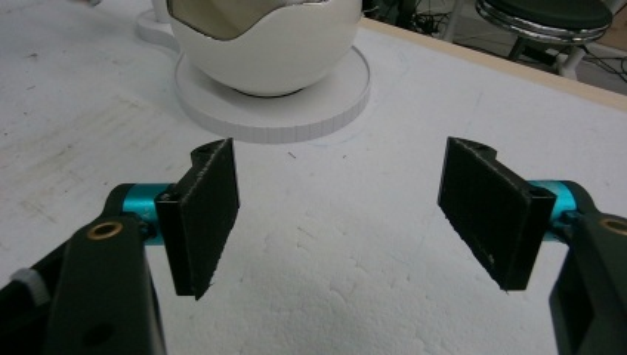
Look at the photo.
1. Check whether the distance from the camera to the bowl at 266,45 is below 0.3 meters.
Yes.
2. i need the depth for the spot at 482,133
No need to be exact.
Roughly 0.25 meters.
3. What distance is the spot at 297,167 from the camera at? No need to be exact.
Roughly 0.22 meters.
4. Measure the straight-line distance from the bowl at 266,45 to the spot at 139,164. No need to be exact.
Roughly 0.11 meters.
